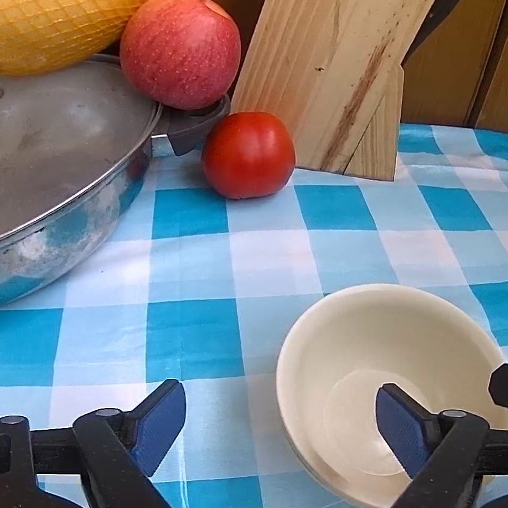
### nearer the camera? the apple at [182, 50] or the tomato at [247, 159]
apple

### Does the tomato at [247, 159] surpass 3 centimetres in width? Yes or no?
yes

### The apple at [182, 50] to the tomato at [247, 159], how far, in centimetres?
9

